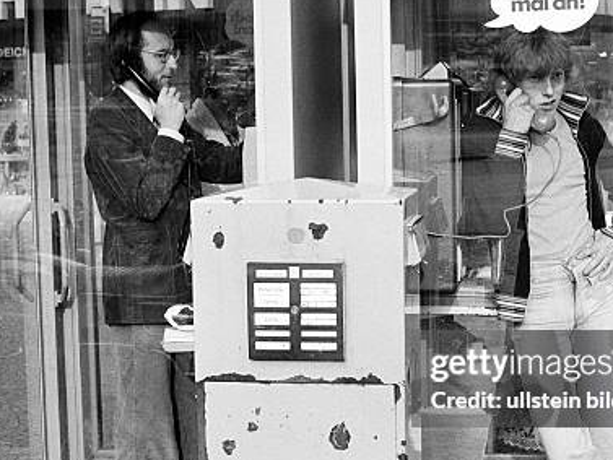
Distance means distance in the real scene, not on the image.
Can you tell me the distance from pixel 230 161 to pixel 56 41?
0.86 metres

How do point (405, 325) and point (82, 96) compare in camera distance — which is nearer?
point (405, 325)

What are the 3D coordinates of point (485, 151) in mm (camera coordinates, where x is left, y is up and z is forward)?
(-542, 237, 4161)

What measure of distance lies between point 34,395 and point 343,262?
7.53 ft

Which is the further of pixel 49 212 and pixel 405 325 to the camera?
pixel 49 212

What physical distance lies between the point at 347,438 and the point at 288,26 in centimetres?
155

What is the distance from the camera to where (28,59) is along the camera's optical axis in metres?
4.61

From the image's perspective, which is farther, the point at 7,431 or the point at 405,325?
the point at 7,431

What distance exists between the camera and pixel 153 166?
14.0 ft

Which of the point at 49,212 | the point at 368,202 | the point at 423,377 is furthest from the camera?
the point at 49,212

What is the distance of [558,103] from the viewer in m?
4.15

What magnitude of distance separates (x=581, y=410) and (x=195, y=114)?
148cm

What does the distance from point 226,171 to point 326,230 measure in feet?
5.06

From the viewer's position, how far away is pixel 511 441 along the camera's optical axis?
4120 mm

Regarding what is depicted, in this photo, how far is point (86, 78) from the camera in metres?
4.60

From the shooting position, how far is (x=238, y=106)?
415 cm

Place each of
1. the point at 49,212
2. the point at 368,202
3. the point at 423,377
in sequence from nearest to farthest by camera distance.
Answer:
the point at 368,202 < the point at 423,377 < the point at 49,212

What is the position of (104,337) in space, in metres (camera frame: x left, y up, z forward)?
(0.70, -0.37, 4.77)

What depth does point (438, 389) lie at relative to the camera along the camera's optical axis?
401 centimetres

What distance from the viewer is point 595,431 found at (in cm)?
407

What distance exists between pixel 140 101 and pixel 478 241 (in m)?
1.16

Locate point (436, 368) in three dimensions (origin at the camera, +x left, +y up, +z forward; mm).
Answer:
(-381, -404, 4003)

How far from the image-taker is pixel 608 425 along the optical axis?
406cm
